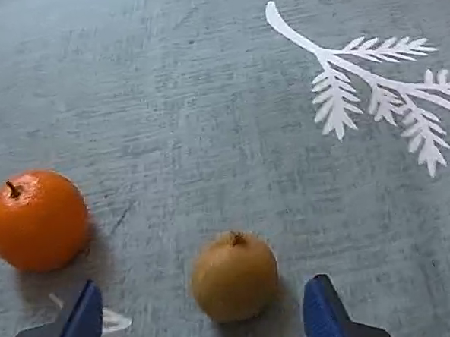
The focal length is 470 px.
[request] Find the real distance, not the image one, between the small brown round fruit at [234, 281] and the grey-green cloth at [428, 130]. Measure in mm. Leave out the unit.
[reply] 105
[request] Could you estimate how far the small brown round fruit at [234, 281] is from the camera in mm? Leave out the unit.
[reply] 136
[request] I'm wondering whether the small brown round fruit at [234, 281] is less wide than 47 millimeters. Write 1 for yes and 0 for no.
[reply] 1
